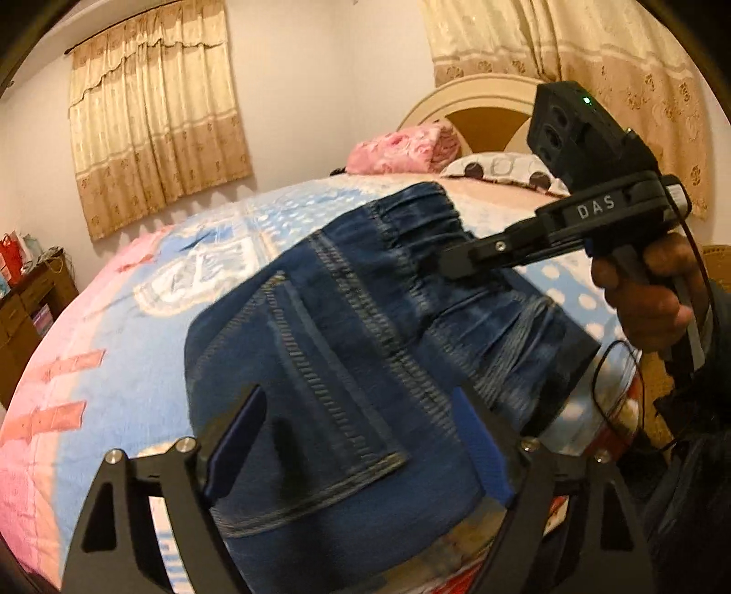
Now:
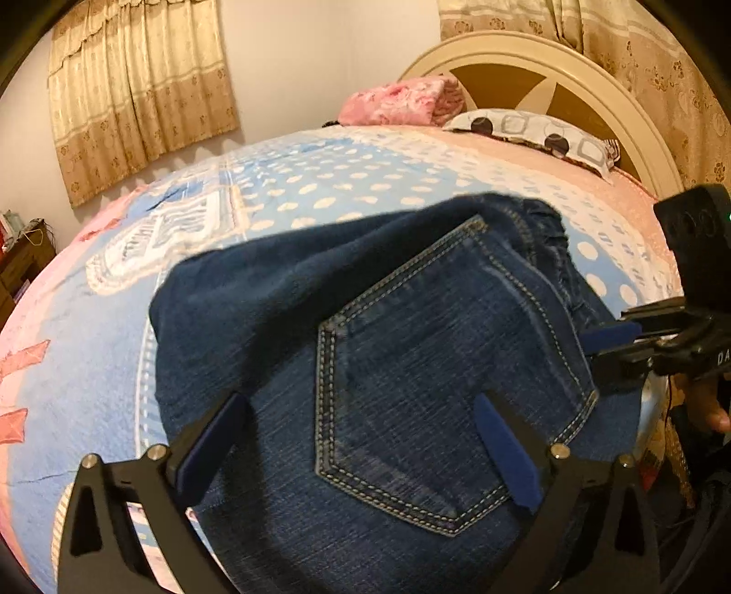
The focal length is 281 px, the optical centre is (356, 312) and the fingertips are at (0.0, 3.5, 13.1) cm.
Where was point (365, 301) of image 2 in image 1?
[369, 312]
